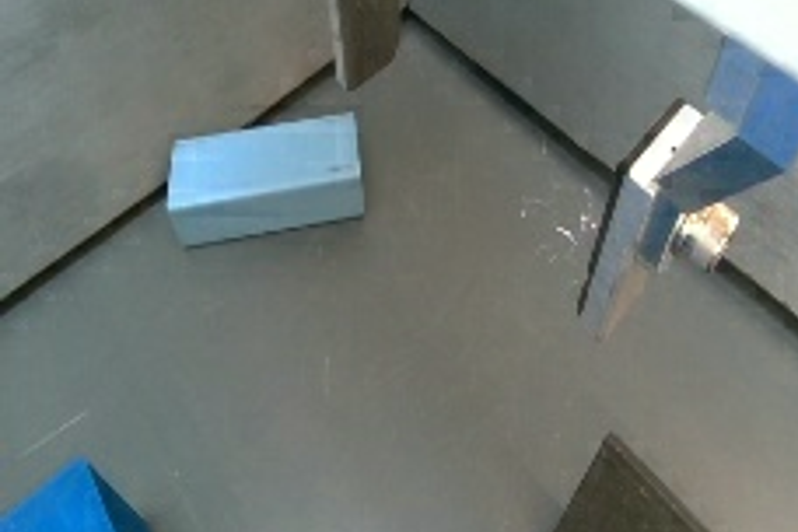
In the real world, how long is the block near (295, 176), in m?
About 0.099 metres.
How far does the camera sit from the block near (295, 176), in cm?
About 28.8 centimetres.
